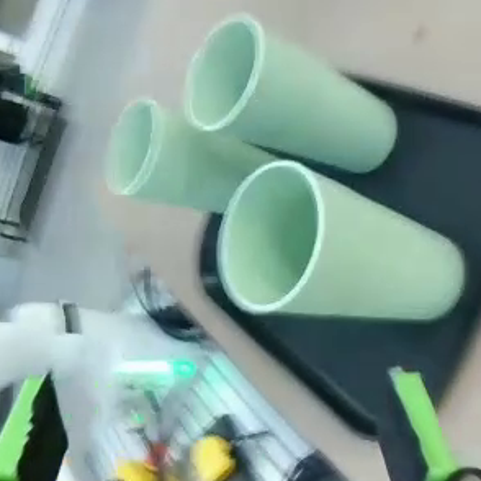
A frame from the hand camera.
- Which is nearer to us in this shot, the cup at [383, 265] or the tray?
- the cup
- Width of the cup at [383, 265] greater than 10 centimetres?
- nope
